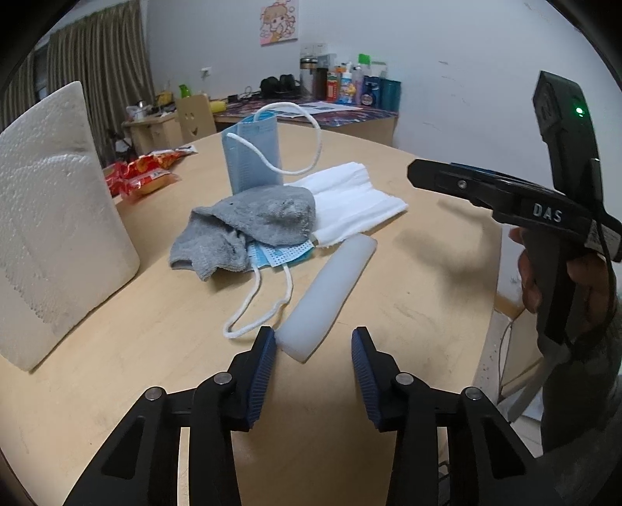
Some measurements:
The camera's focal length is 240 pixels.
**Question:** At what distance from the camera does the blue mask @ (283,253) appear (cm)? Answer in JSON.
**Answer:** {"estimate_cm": 16.4}

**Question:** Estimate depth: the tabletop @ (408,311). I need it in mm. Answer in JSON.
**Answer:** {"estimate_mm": 142}

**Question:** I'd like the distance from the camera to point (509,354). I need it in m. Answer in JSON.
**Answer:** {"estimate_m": 0.787}

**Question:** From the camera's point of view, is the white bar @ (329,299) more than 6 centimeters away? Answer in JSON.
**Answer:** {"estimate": true}

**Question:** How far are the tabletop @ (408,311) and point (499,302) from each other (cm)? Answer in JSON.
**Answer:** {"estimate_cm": 124.9}

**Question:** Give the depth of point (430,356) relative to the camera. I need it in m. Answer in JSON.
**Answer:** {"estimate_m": 0.120}

